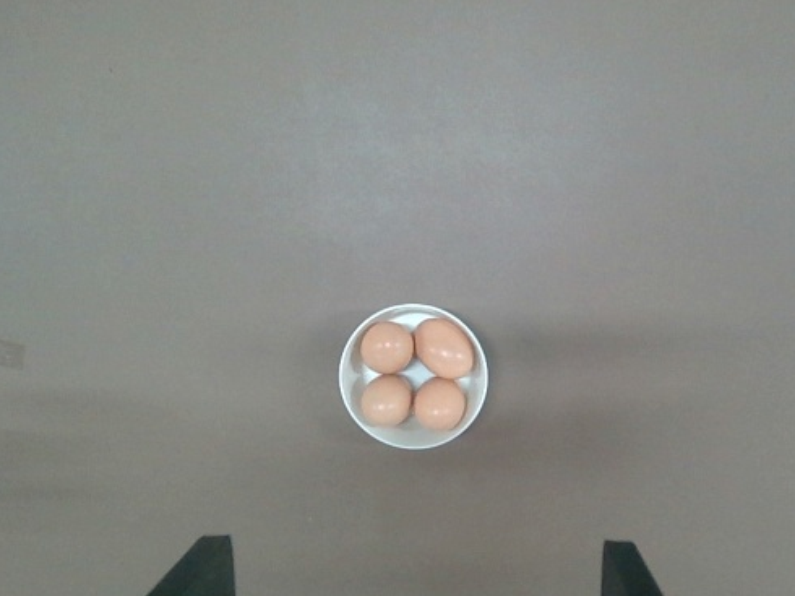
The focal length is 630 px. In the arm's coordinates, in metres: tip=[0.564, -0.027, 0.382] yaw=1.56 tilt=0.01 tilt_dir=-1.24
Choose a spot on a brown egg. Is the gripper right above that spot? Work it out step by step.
Brown egg: pixel (445, 348)
Where the gripper would land: (450, 352)
Offset right in the image ~ -0.004 m
Offset up in the image ~ 0.003 m
Image right, in the arm's axes = (cos(yaw), sin(yaw)) = (cos(1.56), sin(1.56)) = (0.011, 1.000)
Image up, in the arm's axes = (-sin(yaw), cos(yaw)) = (-1.000, 0.011)
Move = offset right * image right + offset up * image up = -0.004 * (0.011, 1.000) + 0.003 * (-1.000, 0.011) = (-0.003, -0.004) m
New position = tip + move = (0.564, -0.027) + (-0.003, -0.004) = (0.561, -0.031) m
Distance to move = sqrt((-0.003)**2 + (-0.004)**2) = 0.005 m
Lined up (within 0.02 m)? 0.005 < 0.02, so yes
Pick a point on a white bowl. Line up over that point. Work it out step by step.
White bowl: pixel (354, 374)
Where the gripper would land: (450, 352)
Offset right in the image ~ -0.080 m
Offset up in the image ~ -0.020 m
Image right, in the arm's axes = (cos(yaw), sin(yaw)) = (cos(1.56), sin(1.56)) = (0.011, 1.000)
Image up, in the arm's axes = (-sin(yaw), cos(yaw)) = (-1.000, 0.011)
Move = offset right * image right + offset up * image up = -0.080 * (0.011, 1.000) + (-0.020) * (-1.000, 0.011) = (0.019, -0.080) m
New position = tip + move = (0.564, -0.027) + (0.019, -0.080) = (0.583, -0.107) m
Distance to move = sqrt(0.019**2 + (-0.080)**2) = 0.082 m
Lined up to begin with (within 0.02 m)? 0.082 >= 0.02, so no
